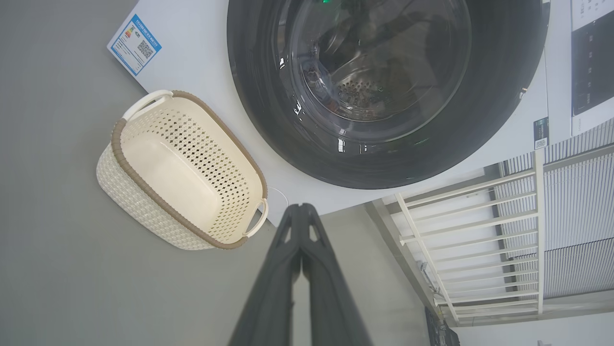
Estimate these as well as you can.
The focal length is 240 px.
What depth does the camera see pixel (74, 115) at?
Maybe 37.1 centimeters.
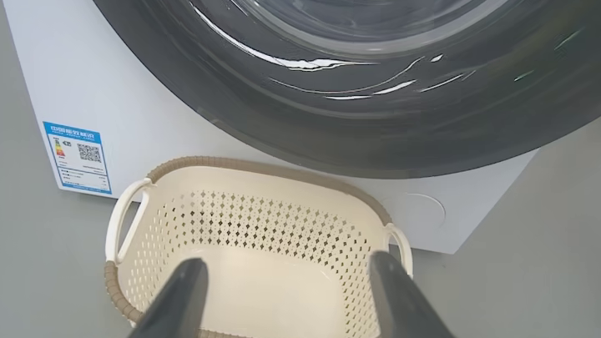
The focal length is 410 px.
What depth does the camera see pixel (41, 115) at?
Maybe 45.2 centimeters.
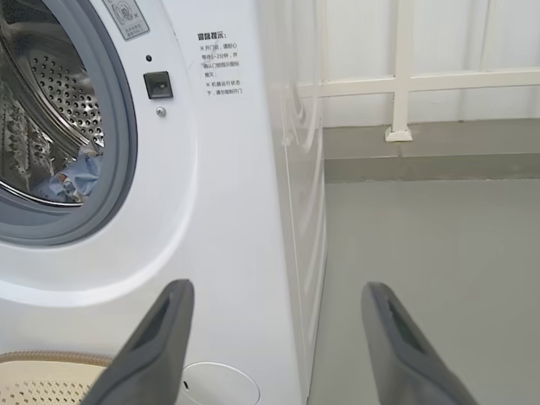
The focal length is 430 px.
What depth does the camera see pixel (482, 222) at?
Maybe 85.5 centimeters.
